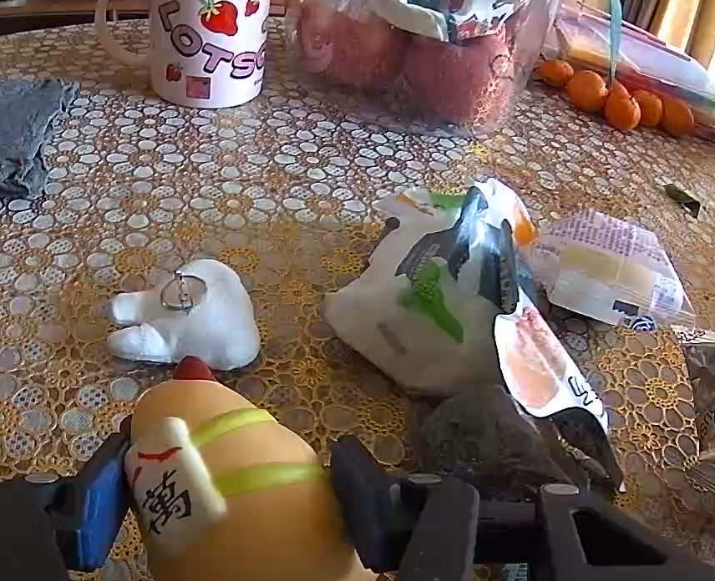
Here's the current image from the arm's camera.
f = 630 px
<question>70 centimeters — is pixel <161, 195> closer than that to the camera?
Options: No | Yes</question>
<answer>Yes</answer>
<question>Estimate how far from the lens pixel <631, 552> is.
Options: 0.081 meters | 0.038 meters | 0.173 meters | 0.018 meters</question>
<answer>0.081 meters</answer>
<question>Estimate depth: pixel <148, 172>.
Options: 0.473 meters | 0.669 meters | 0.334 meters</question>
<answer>0.334 meters</answer>
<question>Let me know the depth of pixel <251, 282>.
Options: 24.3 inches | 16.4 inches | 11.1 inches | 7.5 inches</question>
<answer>11.1 inches</answer>
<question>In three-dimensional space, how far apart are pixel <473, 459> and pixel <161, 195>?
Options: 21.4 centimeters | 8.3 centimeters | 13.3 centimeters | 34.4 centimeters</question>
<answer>21.4 centimeters</answer>
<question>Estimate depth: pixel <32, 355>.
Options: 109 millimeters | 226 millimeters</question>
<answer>226 millimeters</answer>
